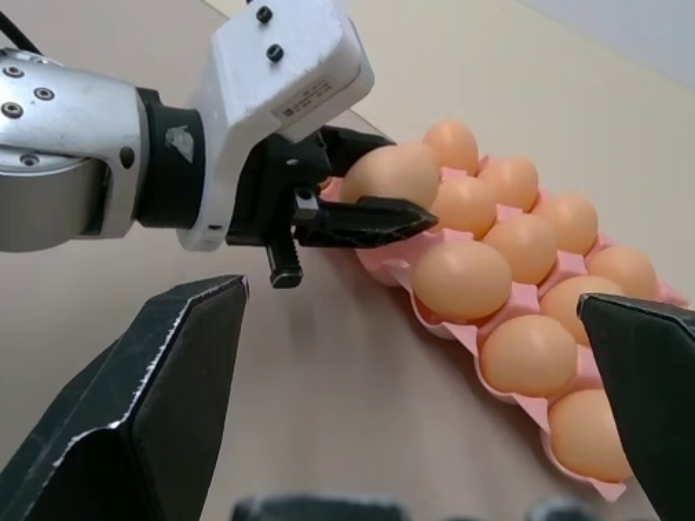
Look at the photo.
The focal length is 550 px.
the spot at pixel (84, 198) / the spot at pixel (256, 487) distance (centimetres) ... 12.7
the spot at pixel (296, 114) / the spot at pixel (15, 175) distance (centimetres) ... 8.5
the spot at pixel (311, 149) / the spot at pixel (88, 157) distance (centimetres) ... 8.1
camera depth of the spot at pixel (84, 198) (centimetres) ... 18.5
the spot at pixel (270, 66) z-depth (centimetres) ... 17.6
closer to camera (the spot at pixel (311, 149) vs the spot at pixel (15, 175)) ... spot at pixel (15, 175)
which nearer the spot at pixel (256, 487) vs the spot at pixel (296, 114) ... spot at pixel (296, 114)
